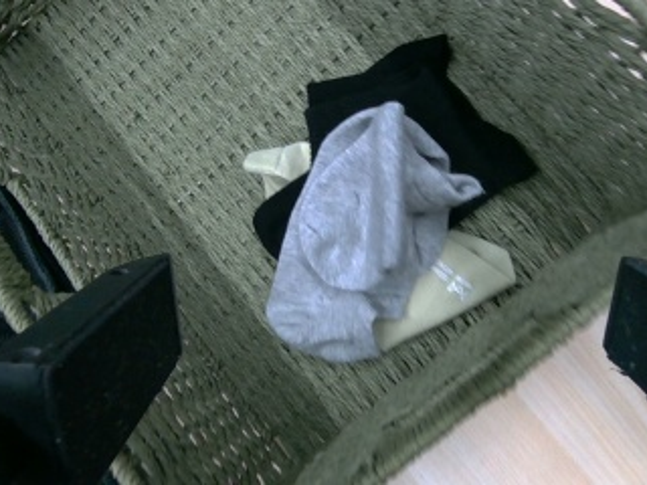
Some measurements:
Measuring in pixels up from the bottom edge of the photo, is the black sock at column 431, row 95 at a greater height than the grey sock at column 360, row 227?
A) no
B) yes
B
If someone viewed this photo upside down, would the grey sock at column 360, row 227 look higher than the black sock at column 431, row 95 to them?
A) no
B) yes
B
